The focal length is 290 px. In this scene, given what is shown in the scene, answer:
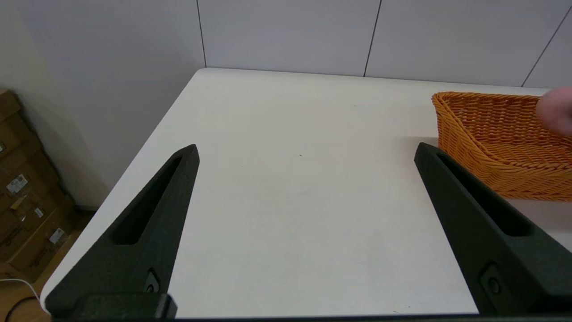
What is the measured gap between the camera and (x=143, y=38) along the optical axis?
0.636 m

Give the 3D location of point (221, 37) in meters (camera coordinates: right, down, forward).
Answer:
(-0.151, -0.279, 0.631)

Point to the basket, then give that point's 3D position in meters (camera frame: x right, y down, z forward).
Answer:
(491, 138), at (0.343, -0.045, 0.487)

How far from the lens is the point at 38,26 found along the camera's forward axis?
0.626 metres

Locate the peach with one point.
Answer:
(556, 110)

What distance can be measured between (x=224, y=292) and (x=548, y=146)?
0.567 m

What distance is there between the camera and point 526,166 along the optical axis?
31.5 centimetres

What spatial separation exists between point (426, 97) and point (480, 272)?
0.635 m

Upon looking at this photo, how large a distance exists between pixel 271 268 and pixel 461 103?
1.279ft

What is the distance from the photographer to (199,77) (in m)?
0.625

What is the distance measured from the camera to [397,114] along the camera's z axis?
57.0 centimetres

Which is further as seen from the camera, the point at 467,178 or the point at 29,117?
the point at 29,117

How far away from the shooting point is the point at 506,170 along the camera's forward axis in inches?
12.49

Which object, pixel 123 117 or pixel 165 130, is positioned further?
pixel 123 117

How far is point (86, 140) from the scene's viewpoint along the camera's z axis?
0.837m

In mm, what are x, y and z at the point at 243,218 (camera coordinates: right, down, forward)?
(-57, 65, 349)

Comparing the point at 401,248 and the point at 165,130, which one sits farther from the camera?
the point at 165,130

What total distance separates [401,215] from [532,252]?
12.49 inches

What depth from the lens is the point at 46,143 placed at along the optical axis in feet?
2.811
